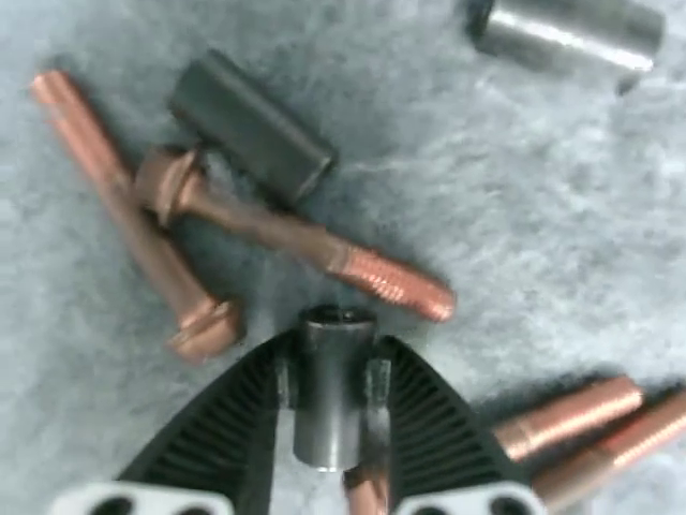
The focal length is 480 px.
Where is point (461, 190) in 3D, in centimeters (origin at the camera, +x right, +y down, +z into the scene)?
(2.5, -1.6, 11.3)

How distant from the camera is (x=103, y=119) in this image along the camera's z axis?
11.5 cm

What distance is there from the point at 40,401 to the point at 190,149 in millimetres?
75

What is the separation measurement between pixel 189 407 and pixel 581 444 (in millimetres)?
96

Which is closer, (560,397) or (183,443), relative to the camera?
(183,443)

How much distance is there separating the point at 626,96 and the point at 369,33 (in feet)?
0.194

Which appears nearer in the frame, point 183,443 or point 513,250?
point 183,443

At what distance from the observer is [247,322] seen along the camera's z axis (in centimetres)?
12.2

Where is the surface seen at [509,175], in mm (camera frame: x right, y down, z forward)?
(36, -19, 112)

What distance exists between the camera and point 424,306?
11.3 cm

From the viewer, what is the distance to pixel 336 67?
0.110 metres

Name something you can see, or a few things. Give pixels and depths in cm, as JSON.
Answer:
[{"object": "flanged bolt", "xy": [291, 230], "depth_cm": 11.2}, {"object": "shiny sleeve", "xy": [568, 26], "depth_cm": 10.0}, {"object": "longer bolt", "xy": [130, 215], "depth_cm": 11.4}, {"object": "dark steel sleeve", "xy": [327, 412], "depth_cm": 11.0}]

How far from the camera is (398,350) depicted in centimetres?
11.5

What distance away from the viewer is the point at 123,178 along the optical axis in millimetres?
114

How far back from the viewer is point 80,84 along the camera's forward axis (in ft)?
0.372

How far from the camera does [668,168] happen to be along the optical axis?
11.0 cm

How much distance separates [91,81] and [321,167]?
0.058m
